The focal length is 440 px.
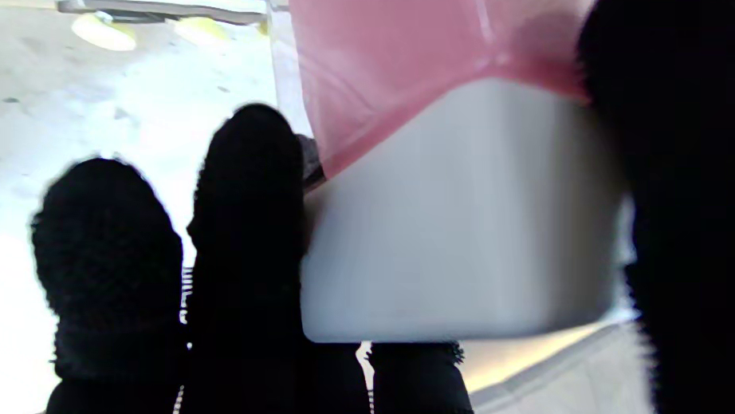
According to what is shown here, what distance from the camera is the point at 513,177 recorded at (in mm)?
63

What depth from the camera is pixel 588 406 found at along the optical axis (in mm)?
546

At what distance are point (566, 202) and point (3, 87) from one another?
1.250 ft

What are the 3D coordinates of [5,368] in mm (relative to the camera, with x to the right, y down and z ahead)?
(-221, 99, 240)

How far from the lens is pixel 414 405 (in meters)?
0.10

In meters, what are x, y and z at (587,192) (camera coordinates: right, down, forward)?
(0.030, -0.002, 0.063)

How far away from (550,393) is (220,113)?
1.568ft

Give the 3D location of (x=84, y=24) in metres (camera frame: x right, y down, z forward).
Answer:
(-0.230, -0.149, 0.345)

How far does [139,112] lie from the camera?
1.115 feet

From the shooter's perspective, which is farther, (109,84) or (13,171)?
(109,84)

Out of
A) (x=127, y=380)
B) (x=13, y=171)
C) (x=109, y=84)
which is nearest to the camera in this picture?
(x=127, y=380)

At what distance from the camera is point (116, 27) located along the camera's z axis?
0.36 m

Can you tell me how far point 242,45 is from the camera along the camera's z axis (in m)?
0.42

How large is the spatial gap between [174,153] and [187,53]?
4.15 inches

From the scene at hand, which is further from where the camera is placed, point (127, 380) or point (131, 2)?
point (131, 2)

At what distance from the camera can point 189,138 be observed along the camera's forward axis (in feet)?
1.16

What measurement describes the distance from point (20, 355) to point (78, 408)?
9.72 inches

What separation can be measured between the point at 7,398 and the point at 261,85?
1.033 feet

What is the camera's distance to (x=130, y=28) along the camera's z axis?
366 mm

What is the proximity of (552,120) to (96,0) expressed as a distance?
419mm

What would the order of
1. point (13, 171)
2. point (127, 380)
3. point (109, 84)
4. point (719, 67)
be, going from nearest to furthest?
point (719, 67) < point (127, 380) < point (13, 171) < point (109, 84)

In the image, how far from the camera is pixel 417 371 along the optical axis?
0.342ft

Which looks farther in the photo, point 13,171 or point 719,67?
point 13,171
